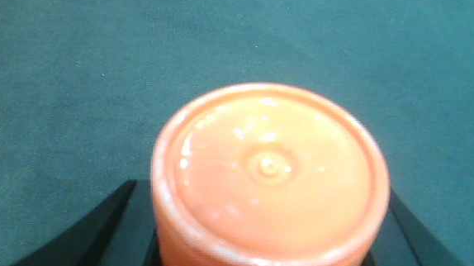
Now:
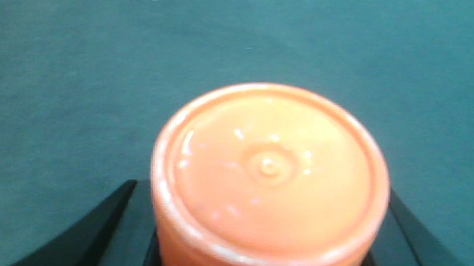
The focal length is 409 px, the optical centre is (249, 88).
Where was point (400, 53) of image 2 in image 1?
[406, 58]
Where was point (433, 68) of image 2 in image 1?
[438, 76]
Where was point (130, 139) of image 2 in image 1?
[137, 132]
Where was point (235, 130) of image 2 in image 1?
moved
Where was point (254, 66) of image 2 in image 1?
[262, 65]
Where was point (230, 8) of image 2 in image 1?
[239, 5]
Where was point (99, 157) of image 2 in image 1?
[105, 149]
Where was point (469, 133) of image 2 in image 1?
[473, 141]
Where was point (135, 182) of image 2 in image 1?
on the gripper
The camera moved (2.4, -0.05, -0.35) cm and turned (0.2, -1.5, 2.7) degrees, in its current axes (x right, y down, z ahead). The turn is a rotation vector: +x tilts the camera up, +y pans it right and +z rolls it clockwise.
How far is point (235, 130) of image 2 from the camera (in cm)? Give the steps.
Match in image 1: it moved, so can't triangulate
Depth ≈ 9.1 cm
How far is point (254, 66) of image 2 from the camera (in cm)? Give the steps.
Match in image 1: (262, 65)
Lens distortion: small
Corrected for the turn = (262, 65) rotated by (-0.2, 1.5, -2.7) degrees = (272, 66)
Shift in x = 272 - 254 = 18 px
Pixels from centre = 272 - 249 = 23 px
Depth = (focal length * move right - pixels from centre * move ahead) / shift = (409 * 2.4 - 23 * (-0.35)) / 18 = (981.6 - (-8.05)) / 18 = 989.65 / 18 = 55.0 cm
